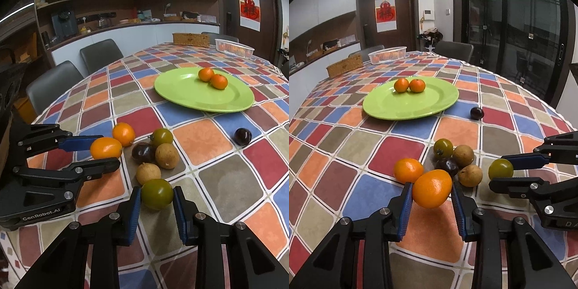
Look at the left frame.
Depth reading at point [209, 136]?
179 millimetres
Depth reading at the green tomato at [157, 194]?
105 millimetres
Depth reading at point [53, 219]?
135 millimetres
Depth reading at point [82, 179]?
107 millimetres
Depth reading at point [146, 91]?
297 millimetres
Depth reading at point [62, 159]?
204 millimetres
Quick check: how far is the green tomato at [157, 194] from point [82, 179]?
65 millimetres
